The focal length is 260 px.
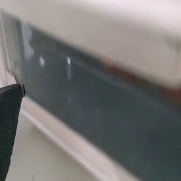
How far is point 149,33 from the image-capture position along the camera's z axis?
3.26 inches

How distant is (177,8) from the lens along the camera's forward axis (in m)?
0.077

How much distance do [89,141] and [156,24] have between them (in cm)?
13.8

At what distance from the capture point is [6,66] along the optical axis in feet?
0.794

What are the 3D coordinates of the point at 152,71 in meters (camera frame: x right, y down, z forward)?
(0.021, -0.007, 0.088)

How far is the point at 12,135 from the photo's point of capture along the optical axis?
0.093 m

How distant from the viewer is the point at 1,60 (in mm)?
241

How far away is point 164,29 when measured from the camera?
78 millimetres

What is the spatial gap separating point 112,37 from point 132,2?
14 millimetres

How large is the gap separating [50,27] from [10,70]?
0.137 meters

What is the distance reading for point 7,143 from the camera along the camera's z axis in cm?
8.6

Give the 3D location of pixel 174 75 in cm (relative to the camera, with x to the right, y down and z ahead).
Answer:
(2.8, -0.5, 8.4)

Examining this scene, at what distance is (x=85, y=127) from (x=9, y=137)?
11.7 cm

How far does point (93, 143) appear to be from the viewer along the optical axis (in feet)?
0.656

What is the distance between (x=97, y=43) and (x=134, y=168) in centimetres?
10.7

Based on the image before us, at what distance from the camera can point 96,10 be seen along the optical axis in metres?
0.096
